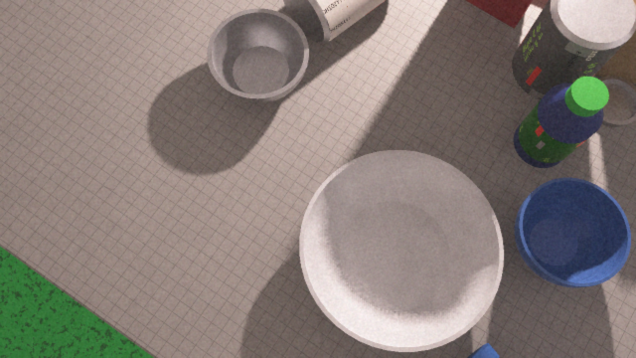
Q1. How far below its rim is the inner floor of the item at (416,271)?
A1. Approx. 4.0 cm.

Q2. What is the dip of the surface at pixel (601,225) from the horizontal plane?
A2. Approx. 62 deg.

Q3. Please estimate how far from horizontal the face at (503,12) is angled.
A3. Approx. 90 deg.

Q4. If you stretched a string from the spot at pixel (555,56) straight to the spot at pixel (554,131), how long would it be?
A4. Approx. 7.1 cm.

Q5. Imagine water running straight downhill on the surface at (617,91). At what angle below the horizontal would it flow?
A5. Approx. 1 deg.

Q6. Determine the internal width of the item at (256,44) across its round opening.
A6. Approx. 8.7 cm.

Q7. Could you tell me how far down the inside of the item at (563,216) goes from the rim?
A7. Approx. 4.6 cm.

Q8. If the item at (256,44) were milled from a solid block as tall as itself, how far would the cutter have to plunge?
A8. Approx. 3.6 cm.

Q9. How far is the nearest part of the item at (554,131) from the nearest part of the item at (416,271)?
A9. Approx. 7.1 cm.

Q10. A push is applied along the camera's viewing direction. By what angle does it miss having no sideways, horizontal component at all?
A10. Approx. 18 deg.

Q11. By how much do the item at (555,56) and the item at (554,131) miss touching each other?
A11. Approx. 1.6 cm.

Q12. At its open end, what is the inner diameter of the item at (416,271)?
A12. Approx. 16.6 cm.

